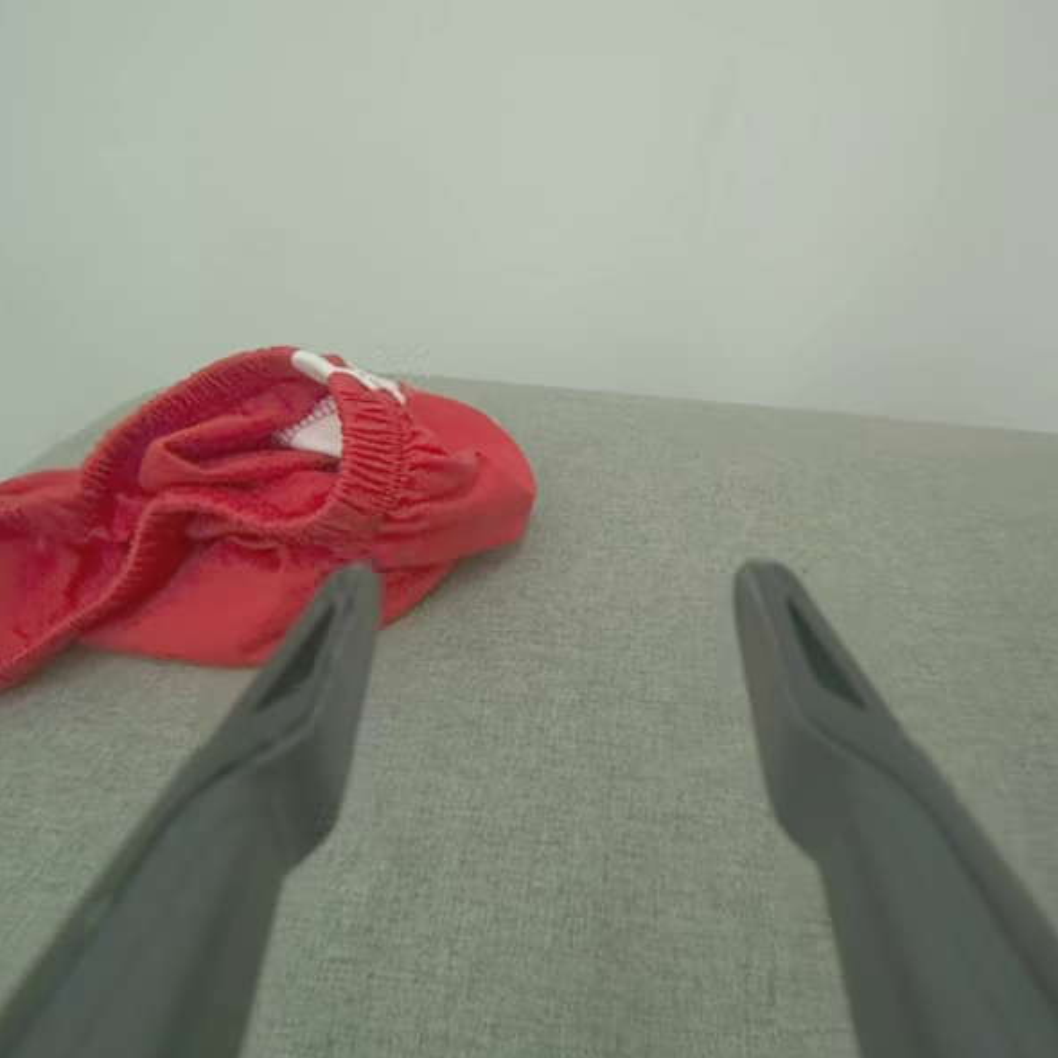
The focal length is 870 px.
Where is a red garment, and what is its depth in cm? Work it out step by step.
Pixel: (293, 469)
Edge pixels: (144, 404), (225, 663)
Apparent span = sqrt((225 - 144)^2 + (663 - 404)^2) = 271 px
True span: about 8.2 cm
Depth = focal length * true span / apparent span = 870 * 8.2 / 271 = 26.3 cm
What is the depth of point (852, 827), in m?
0.08
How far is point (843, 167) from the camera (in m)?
0.55
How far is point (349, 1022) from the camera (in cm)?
18.7
